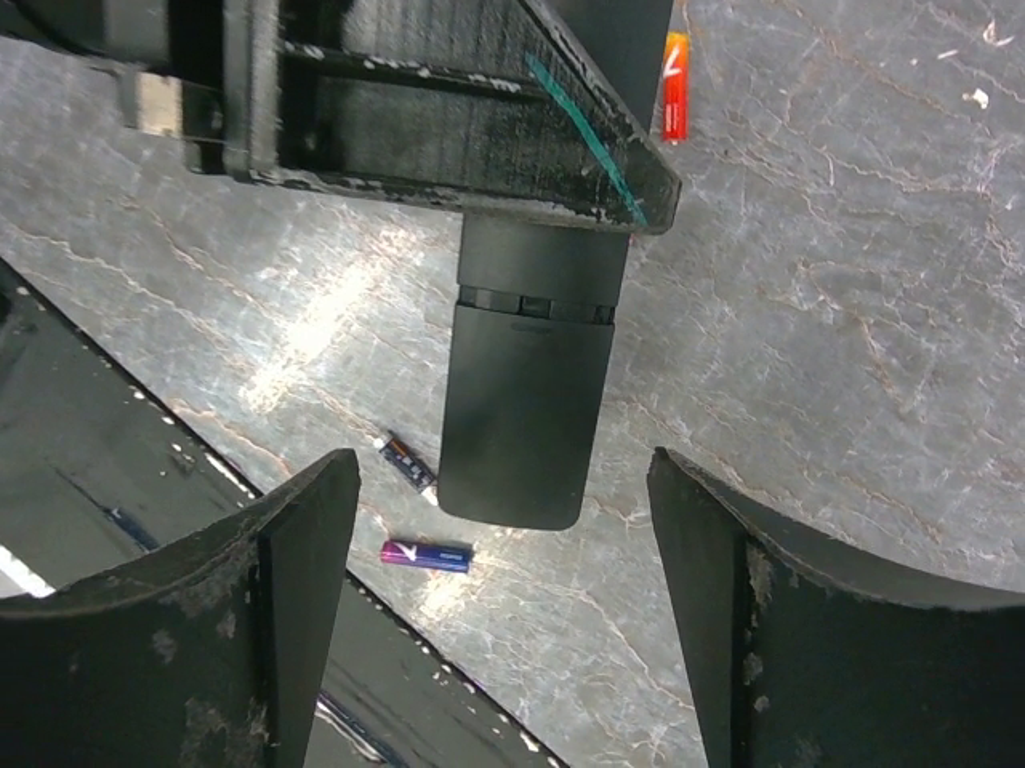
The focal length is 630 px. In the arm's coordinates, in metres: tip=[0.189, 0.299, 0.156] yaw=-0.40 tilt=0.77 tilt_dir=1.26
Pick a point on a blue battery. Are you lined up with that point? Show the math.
Blue battery: pixel (396, 552)
Going straight down, the gripper lands at: (501, 457)
Gap right in the image ≈ -0.064 m
Gap up in the image ≈ -0.079 m
Image right, in the arm's axes = (cos(yaw), sin(yaw)) = (cos(-0.40), sin(-0.40)) = (0.921, -0.389)
Image up, in the arm's axes = (-sin(yaw), cos(yaw)) = (0.389, 0.921)
Move = gap right × image right + gap up × image up = -0.064 × (0.921, -0.389) + (-0.079) × (0.389, 0.921) = (-0.090, -0.048) m
New position = tip + move = (0.189, 0.299) + (-0.090, -0.048) = (0.099, 0.251) m
Length of the move = √((-0.090)² + (-0.048)²) = 0.102 m
Lined up (within 0.02 m)? 0.102 ≥ 0.02, so no
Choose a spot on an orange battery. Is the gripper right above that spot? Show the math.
Orange battery: pixel (670, 116)
Going straight down, the gripper lands at: (501, 457)
Gap right in the image ≈ 0.061 m
Gap up in the image ≈ 0.117 m
Image right, in the arm's axes = (cos(yaw), sin(yaw)) = (cos(-0.40), sin(-0.40)) = (0.921, -0.389)
Image up, in the arm's axes = (-sin(yaw), cos(yaw)) = (0.389, 0.921)
Move = gap right × image right + gap up × image up = 0.061 × (0.921, -0.389) + 0.117 × (0.389, 0.921) = (0.102, 0.084) m
New position = tip + move = (0.189, 0.299) + (0.102, 0.084) = (0.291, 0.383) m
Length of the move = √(0.102² + 0.084²) = 0.132 m
Lined up (within 0.02 m)? 0.132 ≥ 0.02, so no
